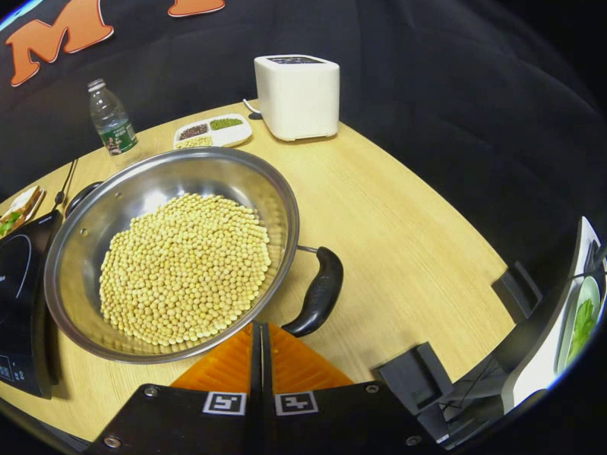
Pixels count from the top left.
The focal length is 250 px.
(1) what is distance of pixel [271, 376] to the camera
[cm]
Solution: 8.6 cm
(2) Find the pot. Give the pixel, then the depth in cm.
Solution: [174, 254], 22.8 cm
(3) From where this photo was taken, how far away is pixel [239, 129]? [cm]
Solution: 43.0 cm
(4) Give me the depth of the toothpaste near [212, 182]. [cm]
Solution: not found
